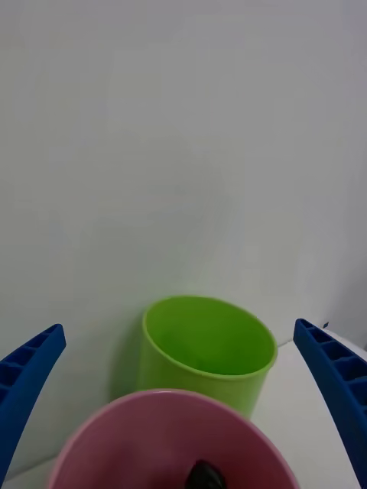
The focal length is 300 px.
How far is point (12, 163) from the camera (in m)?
0.26
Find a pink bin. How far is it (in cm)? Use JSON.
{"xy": [148, 438], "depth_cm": 27.1}
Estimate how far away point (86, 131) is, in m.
0.28
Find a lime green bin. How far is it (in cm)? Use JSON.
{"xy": [225, 352], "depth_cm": 45.4}
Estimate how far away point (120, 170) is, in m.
0.32
